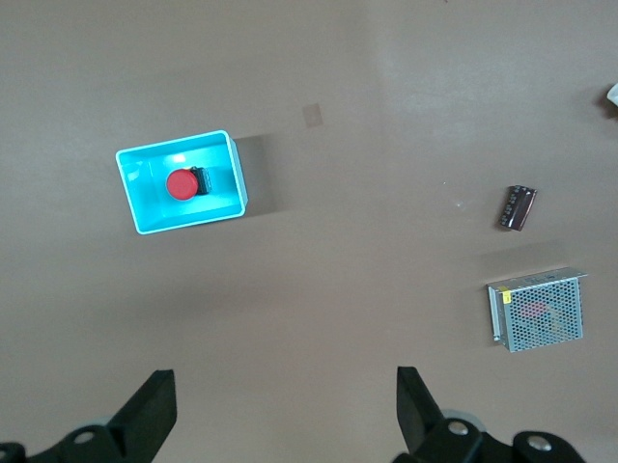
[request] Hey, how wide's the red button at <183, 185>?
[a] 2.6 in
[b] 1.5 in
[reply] [b] 1.5 in
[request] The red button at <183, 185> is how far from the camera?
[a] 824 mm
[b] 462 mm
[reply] [b] 462 mm
